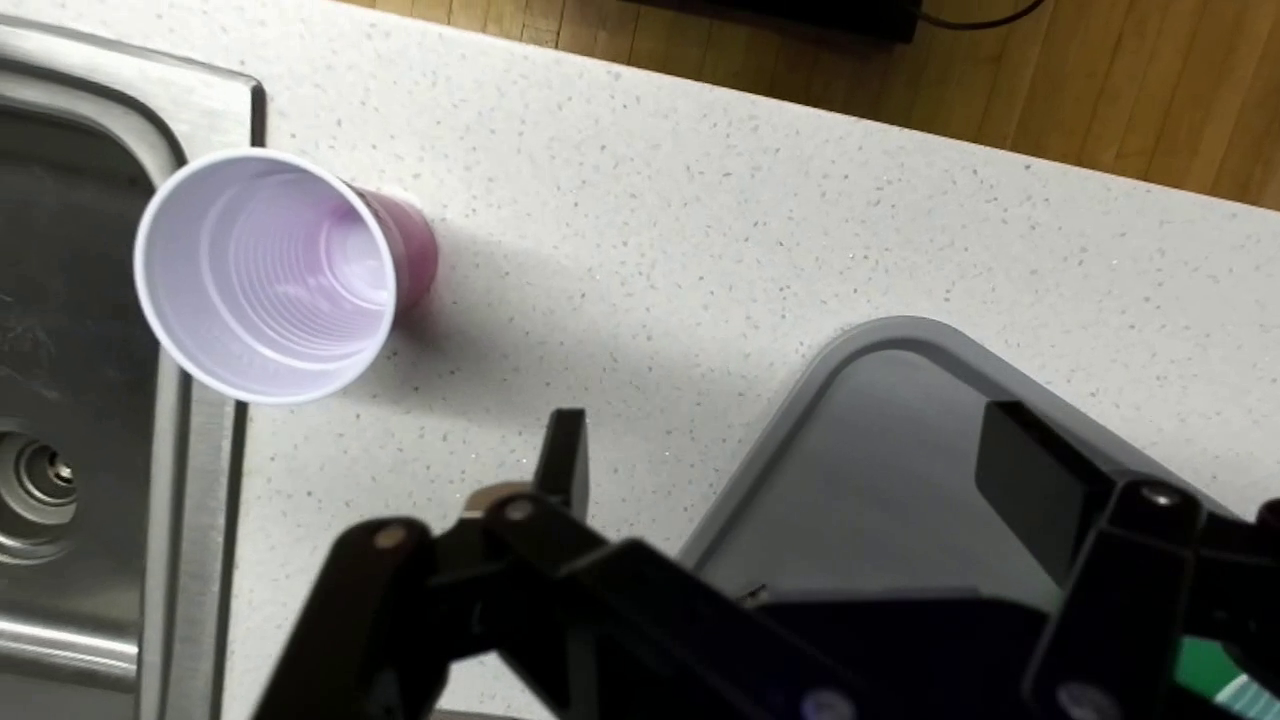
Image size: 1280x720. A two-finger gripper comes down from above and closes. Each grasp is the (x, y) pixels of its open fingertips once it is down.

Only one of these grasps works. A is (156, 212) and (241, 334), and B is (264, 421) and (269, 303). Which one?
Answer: B

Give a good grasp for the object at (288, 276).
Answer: [[373, 269], [453, 285]]

